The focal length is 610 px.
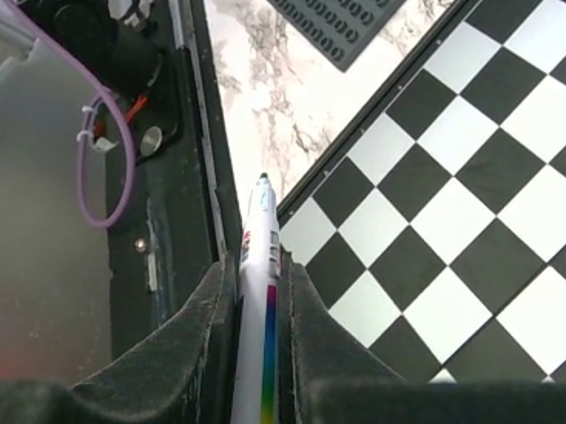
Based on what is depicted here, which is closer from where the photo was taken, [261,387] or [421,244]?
[261,387]

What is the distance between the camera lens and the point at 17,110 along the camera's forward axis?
2.708 ft

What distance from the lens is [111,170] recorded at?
1.998ft

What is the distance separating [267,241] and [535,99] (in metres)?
0.215

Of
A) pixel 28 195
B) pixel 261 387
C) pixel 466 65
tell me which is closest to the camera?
pixel 261 387

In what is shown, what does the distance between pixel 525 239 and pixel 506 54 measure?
0.108 m

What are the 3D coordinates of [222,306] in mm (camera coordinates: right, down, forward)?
(-11, 18, 115)

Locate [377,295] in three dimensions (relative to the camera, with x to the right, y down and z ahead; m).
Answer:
(0.052, 0.046, 0.339)

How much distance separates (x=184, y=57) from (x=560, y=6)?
1.205ft

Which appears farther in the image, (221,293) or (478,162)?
(478,162)

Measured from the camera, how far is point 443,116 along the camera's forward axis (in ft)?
1.135

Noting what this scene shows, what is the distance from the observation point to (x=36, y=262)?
0.651 meters

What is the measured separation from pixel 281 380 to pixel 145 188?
18.47 inches

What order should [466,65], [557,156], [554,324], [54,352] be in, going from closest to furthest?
1. [554,324]
2. [557,156]
3. [466,65]
4. [54,352]

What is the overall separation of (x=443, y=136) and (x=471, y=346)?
4.64 inches

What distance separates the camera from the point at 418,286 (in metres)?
0.323

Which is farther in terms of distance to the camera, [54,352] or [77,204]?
[77,204]

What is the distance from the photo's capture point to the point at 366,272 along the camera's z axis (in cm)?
34.8

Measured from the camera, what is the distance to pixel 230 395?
104mm

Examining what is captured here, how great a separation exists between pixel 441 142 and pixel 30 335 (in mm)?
469

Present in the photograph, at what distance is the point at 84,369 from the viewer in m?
0.531

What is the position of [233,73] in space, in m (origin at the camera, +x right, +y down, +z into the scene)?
(-0.043, -0.122, 0.530)

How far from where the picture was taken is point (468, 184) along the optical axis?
0.322m
